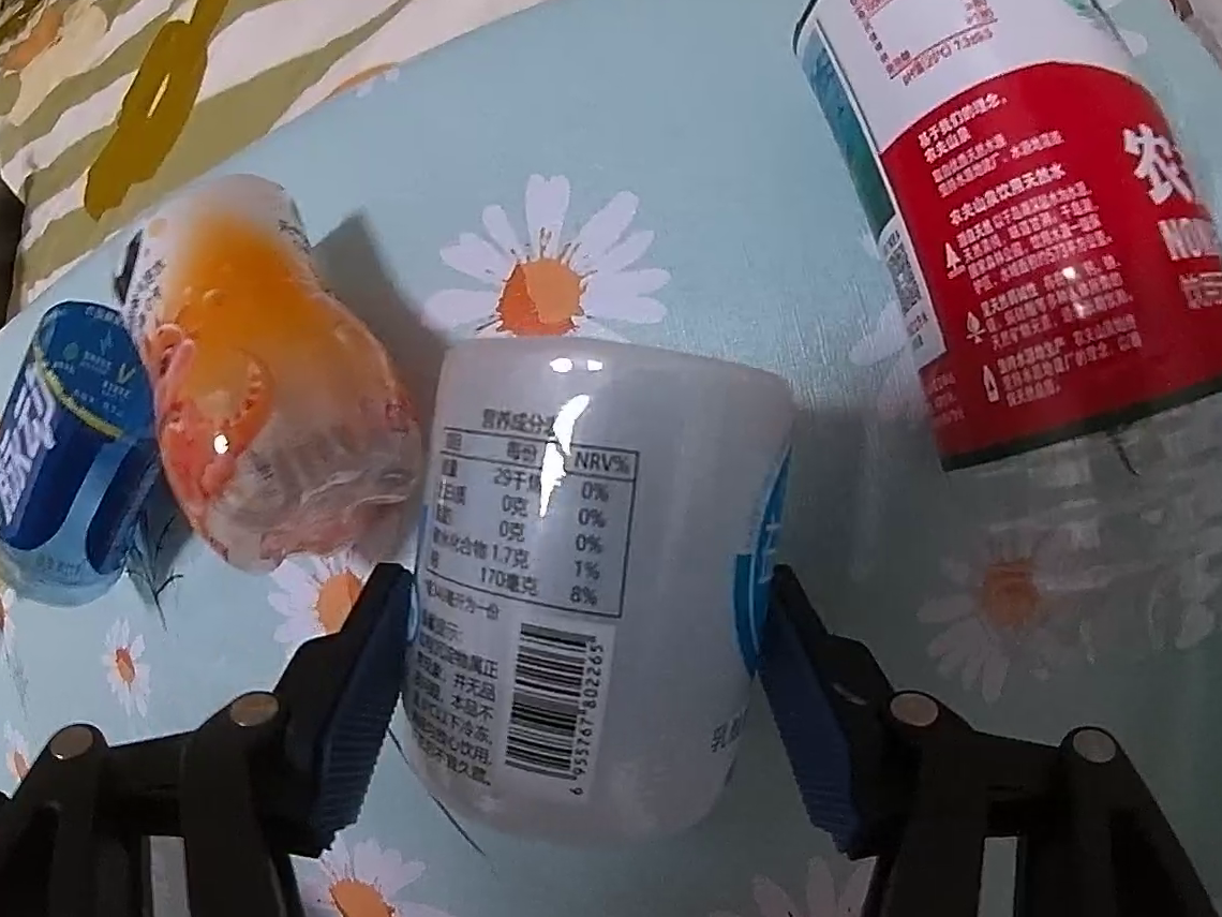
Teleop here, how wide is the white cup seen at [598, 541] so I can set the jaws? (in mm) 52 millimetres
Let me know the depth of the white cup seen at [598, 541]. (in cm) 8.2 centimetres
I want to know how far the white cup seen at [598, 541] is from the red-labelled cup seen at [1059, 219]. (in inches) 3.0 inches
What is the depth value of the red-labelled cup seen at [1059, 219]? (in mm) 69 millimetres
